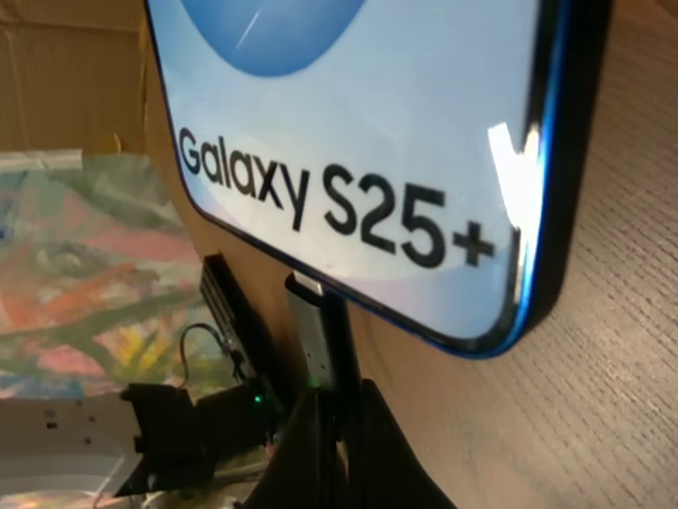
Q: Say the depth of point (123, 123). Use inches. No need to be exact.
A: 30 in
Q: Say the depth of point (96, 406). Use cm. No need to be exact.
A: 35 cm
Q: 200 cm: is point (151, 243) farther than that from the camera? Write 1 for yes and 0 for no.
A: 0
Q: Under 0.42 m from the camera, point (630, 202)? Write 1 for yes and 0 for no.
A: 1
